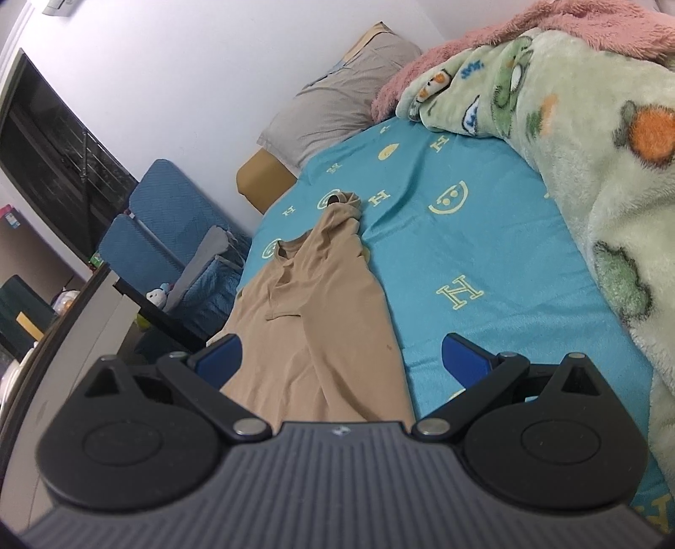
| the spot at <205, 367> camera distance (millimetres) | 93 |
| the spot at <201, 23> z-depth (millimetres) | 948 |
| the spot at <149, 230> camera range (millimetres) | 1454 |
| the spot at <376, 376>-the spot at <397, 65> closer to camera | spot at <376, 376> |
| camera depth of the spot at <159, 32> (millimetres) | 932 |
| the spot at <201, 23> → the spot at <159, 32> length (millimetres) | 211 |
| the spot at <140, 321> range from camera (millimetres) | 1222 |
